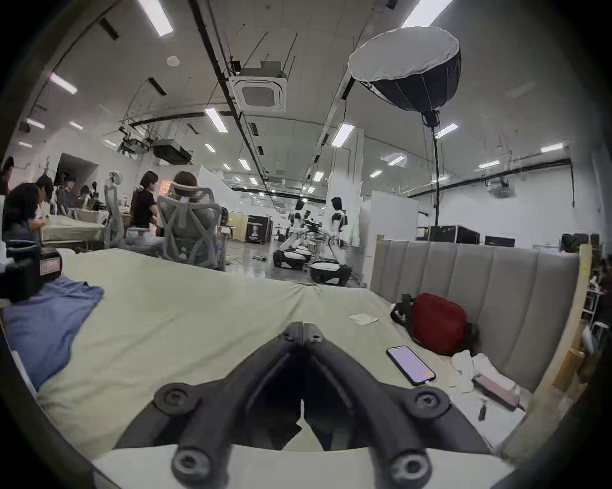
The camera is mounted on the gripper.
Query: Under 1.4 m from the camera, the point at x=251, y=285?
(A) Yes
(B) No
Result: A
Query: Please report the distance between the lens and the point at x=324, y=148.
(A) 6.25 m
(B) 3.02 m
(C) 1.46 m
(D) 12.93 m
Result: A
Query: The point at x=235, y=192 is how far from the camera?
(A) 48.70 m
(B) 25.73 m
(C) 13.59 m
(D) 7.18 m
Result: D
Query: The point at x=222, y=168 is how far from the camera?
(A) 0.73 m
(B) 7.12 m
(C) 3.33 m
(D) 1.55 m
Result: B
